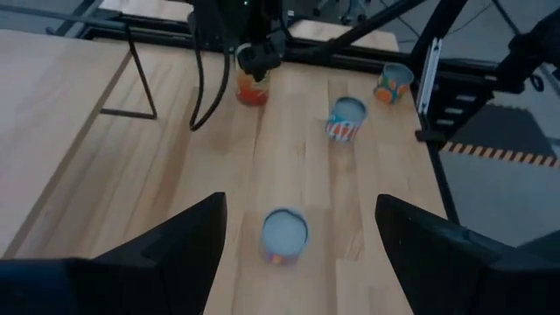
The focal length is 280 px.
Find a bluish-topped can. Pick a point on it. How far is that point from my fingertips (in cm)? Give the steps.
Where the fingertips would meet: at (308, 209), depth ≈ 11.0 cm
Bluish-topped can: at (286, 235), depth ≈ 37.3 cm
Forward = object depth - fingertip depth = 37.3 - 11.0 = 26.3 cm
Right of the fingertips ≈ -0.4 cm
Down from the fingertips ≈ 8.1 cm
Total distance = √(forward² + right² + down²) = √(26.3² + (-0.4)² + 8.1²) = 27.5 cm
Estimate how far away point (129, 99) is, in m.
0.543
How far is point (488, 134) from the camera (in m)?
1.849
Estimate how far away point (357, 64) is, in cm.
66.3
